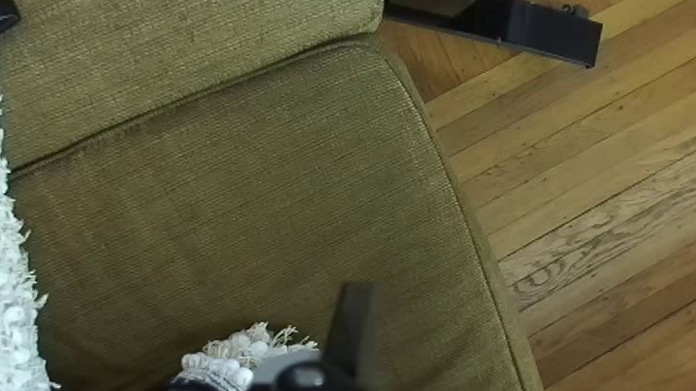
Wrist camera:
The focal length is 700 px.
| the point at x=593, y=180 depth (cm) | 128 |
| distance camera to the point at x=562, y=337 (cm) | 130 |
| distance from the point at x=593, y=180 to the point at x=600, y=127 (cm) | 10 |
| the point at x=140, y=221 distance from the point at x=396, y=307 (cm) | 28 |
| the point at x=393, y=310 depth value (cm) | 75 |
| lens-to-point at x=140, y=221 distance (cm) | 73 |
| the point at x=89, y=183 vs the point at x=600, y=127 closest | point at x=89, y=183 |
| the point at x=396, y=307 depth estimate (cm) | 75 |
